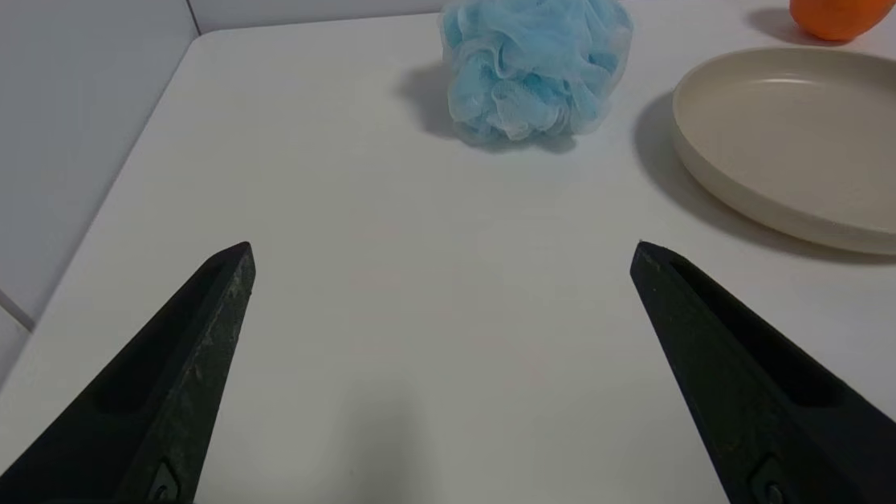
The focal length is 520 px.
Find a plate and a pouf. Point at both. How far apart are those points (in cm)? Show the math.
Plate: pixel (795, 137), depth ≈ 36.0 cm
Pouf: pixel (533, 59), depth ≈ 32.9 cm
Difference across the image ≈ 19.7 cm
Depth difference = 36.0 − 32.9 = 3.1 cm
Total distance = √(difference across the image² + depth difference²) = √(19.7² + 3.1²) = 19.9 cm
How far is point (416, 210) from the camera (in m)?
0.35
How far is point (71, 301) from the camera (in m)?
0.33
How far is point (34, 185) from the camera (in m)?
0.34
